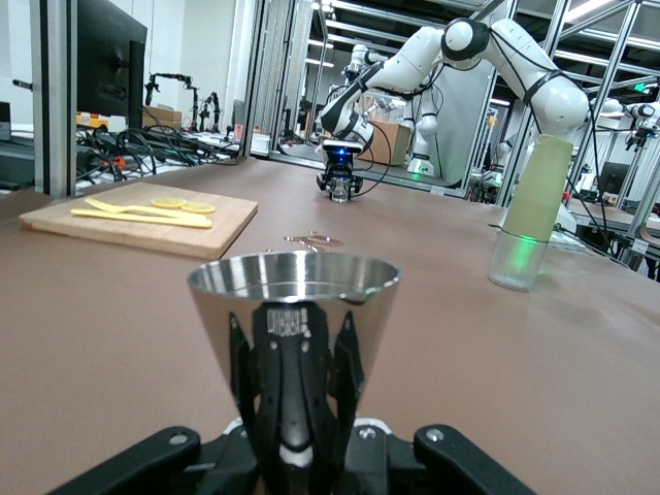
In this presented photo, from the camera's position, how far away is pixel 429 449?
9.9 cm

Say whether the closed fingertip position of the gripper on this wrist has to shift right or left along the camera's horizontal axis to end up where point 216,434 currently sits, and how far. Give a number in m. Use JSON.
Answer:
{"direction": "left", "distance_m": 0.059}

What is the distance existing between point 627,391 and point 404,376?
0.753 ft

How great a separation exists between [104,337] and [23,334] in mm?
54

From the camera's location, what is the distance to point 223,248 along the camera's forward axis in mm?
514

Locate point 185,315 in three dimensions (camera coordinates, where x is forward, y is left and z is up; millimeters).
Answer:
(362, 135, -57)

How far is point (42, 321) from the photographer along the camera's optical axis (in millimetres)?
310

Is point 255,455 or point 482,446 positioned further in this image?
point 482,446

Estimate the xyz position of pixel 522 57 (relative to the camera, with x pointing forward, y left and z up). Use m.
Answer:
(0.909, -0.433, 0.447)

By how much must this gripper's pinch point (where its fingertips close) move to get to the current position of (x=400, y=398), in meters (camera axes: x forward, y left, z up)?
(0.139, -0.061, -0.050)

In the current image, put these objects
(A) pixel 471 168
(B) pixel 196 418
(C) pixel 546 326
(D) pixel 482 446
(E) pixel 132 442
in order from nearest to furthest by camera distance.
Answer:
(E) pixel 132 442 → (B) pixel 196 418 → (D) pixel 482 446 → (C) pixel 546 326 → (A) pixel 471 168

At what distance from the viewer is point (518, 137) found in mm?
1714

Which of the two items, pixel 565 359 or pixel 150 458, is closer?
pixel 150 458

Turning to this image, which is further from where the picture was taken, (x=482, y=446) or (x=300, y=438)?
(x=482, y=446)

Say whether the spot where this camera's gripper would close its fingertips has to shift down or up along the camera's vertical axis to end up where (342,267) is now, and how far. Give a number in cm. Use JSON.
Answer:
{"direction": "up", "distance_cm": 5.7}

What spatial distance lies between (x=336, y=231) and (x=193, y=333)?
0.463 m

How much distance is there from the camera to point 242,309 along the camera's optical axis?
0.074m

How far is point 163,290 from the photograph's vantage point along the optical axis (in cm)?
39.8

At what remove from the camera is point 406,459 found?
0.104 m

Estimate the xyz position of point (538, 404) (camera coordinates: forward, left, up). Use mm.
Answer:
(330, -171, -128)

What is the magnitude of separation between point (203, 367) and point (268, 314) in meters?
0.247

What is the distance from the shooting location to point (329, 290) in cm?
12.6

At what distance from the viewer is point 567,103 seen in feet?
2.866

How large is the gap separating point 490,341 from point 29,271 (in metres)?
0.472

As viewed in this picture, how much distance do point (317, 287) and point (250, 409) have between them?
0.168 ft

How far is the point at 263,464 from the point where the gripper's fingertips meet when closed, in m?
0.074

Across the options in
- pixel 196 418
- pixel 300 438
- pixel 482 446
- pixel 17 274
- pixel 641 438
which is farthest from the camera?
pixel 17 274
